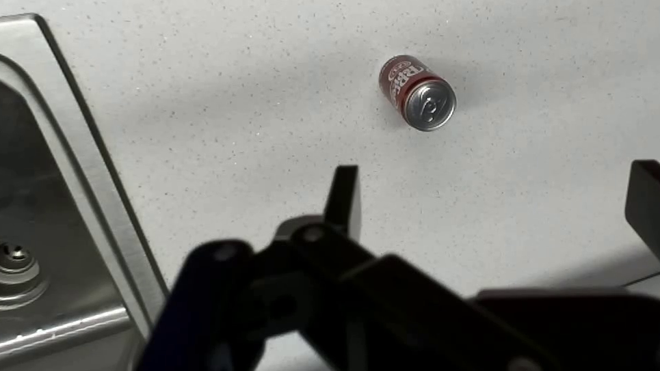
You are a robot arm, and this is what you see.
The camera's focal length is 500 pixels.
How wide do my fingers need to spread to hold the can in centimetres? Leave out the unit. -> 5.3
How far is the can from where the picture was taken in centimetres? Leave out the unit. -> 48.4
